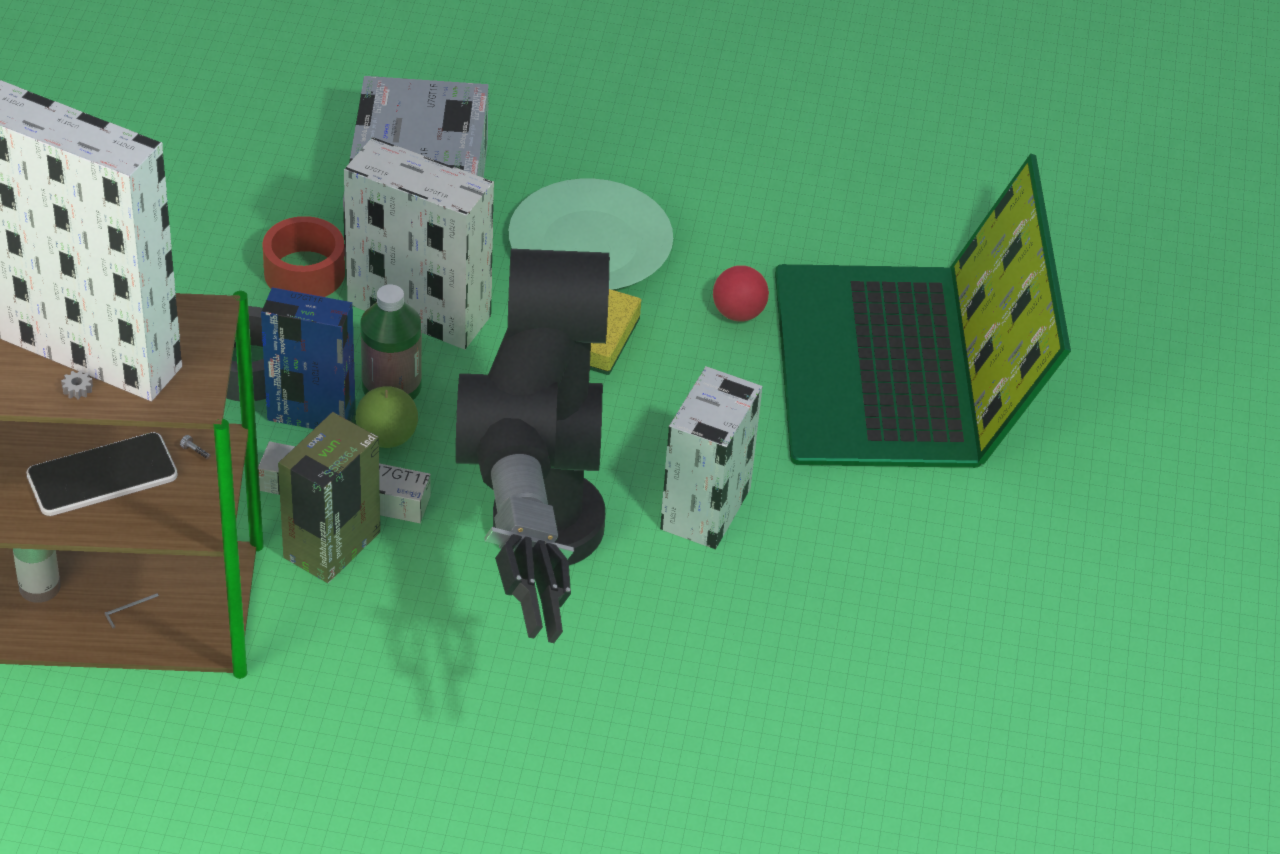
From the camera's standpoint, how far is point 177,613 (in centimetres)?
314.6

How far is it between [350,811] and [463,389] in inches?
17.56

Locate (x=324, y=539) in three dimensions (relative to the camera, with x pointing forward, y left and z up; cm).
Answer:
(314.3, 33.8, -12.0)

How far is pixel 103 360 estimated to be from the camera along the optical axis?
2.83 m

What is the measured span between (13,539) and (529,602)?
532mm

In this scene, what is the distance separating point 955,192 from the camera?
3.69 meters

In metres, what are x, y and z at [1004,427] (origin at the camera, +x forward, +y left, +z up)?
(3.313, -0.411, -0.001)

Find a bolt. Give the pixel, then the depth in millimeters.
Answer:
(190, 444), 3047 millimeters

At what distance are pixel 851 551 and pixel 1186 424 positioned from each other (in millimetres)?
456

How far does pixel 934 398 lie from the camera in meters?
3.42

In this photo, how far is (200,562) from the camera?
3196 millimetres

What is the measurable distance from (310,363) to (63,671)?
444 mm

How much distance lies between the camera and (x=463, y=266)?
11.006ft

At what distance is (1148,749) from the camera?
3.10 meters

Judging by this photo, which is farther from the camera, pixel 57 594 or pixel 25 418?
pixel 57 594

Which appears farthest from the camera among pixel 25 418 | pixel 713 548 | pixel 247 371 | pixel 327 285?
pixel 327 285

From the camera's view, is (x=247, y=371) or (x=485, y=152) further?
(x=485, y=152)

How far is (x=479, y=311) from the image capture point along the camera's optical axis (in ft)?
11.31

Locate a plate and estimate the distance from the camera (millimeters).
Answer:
[596,226], 3603 millimeters
